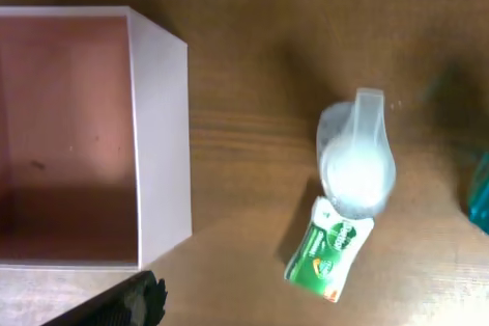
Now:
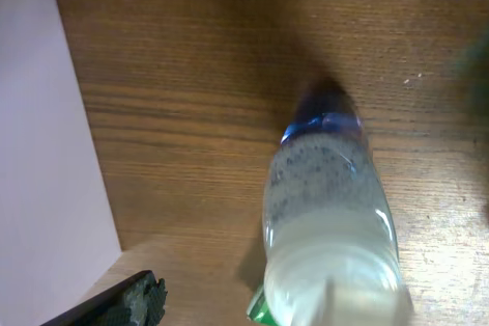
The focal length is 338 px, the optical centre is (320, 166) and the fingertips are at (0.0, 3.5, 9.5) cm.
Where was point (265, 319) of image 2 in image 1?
[299, 278]
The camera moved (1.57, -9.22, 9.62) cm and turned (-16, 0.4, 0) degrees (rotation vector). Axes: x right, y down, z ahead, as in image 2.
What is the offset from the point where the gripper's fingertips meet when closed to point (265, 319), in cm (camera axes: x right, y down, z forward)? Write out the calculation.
In image 1: (299, 278)
Lens distortion: small
Corrected for the turn = (299, 278) rotated by (16, -0.4, 0) degrees = (298, 180)
Disparity in y = 180 - 319 = -139 px
Pixels from centre = 180 - 166 = 14 px
Depth = (focal length × move down - pixels from centre × move ahead) / disparity = (338 × (-9.22) - 14 × 9.62) / (-139) = (-3116.36 - 134.68) / (-139) = -3251.04 / (-139) = 23.4 cm
Right of the camera = (x - centre x) × depth / focal length = (265 - 320) × 23.4 / 338 = -3.8 cm
Down from the camera = (y - centre y) × depth / focal length = (319 - 166) × 23.4 / 338 = 10.6 cm
Offset = (right, down, depth) - fingertips = (-3.8, 10.6, 23.4) - (0.0, 3.5, 9.5) = (-3.8, 7.1, 13.9) cm
Between the fingers? no
